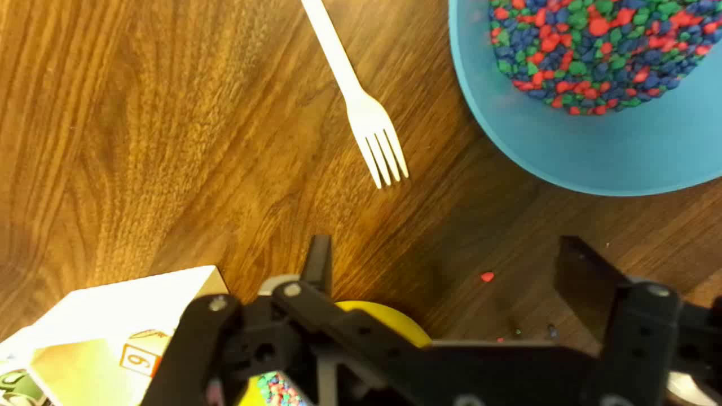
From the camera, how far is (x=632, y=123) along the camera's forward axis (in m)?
0.236

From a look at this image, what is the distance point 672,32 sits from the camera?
21.2 cm

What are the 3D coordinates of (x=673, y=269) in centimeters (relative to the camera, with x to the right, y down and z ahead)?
(22.0, 4.6, 29.4)

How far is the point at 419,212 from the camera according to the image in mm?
289

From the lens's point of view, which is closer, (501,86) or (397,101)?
(501,86)

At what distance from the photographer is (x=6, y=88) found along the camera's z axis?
272mm

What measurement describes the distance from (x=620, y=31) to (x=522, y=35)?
0.048m

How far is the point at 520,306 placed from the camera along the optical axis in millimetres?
319

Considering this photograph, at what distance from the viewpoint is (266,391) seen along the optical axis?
1.094 feet

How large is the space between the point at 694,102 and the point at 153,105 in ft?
1.036

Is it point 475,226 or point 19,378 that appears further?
point 19,378

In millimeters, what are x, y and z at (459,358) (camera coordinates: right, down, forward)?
(20, 33, 88)

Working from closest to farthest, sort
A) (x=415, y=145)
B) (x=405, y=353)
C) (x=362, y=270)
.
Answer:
1. (x=405, y=353)
2. (x=415, y=145)
3. (x=362, y=270)

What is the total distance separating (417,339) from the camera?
1.028ft

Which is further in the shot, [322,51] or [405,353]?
[322,51]

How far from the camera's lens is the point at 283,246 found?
0.310 m

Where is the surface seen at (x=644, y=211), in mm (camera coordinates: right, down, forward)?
(187, 5, 276)

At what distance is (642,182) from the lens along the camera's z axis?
0.206m

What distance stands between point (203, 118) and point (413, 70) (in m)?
0.138

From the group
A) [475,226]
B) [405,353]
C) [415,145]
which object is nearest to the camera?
[405,353]

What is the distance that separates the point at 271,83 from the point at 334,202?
0.291 ft

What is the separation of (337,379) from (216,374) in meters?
0.028

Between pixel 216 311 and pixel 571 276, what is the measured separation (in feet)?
0.386
